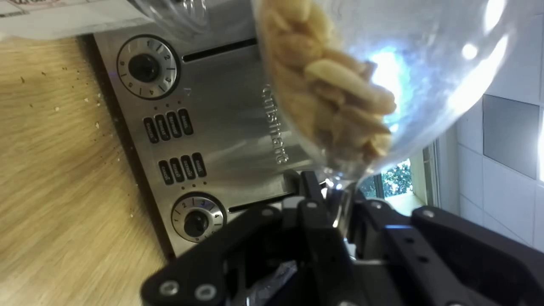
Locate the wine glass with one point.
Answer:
(429, 72)

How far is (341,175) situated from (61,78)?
0.694 feet

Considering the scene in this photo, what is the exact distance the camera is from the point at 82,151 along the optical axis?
225 mm

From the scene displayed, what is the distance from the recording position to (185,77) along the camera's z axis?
26.3 cm

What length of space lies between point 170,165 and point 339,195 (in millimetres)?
188

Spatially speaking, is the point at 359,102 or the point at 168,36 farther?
the point at 168,36

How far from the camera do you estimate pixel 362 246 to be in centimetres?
13.0

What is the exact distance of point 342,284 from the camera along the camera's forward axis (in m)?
0.076

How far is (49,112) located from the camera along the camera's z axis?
0.665 feet

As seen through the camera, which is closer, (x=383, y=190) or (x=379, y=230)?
(x=379, y=230)

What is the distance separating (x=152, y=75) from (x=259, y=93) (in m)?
0.088

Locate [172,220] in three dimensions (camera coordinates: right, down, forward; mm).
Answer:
(-93, 62, 293)

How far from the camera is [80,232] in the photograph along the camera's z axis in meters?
0.204

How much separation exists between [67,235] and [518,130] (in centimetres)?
308.3

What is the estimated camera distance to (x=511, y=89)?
2.431m

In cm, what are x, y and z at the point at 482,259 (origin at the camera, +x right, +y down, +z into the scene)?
(6.9, 3.4, 10.2)

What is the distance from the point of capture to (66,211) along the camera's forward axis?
19.6cm

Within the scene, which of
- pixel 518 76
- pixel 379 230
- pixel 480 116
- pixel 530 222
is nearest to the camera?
pixel 379 230
